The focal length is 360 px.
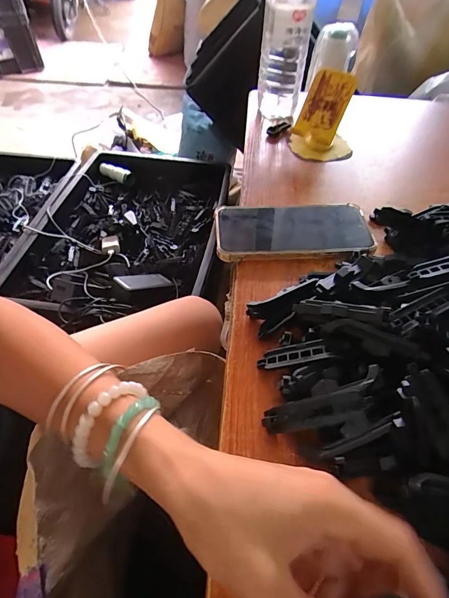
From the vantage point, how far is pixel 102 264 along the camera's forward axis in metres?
0.840

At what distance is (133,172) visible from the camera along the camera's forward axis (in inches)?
41.92

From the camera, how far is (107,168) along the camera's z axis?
1054 mm

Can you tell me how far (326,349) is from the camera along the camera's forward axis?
27.8 cm

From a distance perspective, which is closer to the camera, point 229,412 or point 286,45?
point 229,412

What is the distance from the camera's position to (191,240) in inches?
35.59

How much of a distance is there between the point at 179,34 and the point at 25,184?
1855 mm

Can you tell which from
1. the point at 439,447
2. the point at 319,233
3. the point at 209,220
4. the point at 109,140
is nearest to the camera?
the point at 439,447

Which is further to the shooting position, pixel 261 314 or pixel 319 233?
pixel 319 233

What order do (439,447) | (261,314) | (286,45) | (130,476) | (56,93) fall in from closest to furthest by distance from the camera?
(130,476)
(439,447)
(261,314)
(286,45)
(56,93)

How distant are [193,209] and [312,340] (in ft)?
2.528

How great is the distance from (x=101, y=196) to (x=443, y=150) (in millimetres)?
821

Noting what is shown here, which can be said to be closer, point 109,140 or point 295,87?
point 295,87

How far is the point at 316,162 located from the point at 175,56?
7.641 ft

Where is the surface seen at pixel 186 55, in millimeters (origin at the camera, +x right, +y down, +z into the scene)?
(-229, -1480, 2192)

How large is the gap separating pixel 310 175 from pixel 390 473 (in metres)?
0.393

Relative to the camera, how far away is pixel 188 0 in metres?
2.006

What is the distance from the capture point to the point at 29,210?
3.109ft

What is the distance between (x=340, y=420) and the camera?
0.242m

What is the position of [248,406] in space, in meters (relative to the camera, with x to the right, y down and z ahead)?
(0.018, 0.082, 0.276)

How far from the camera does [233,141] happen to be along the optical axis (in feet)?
3.532

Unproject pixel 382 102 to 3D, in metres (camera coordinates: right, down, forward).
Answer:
(0.305, -0.377, 0.694)

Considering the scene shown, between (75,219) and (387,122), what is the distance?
76.5cm
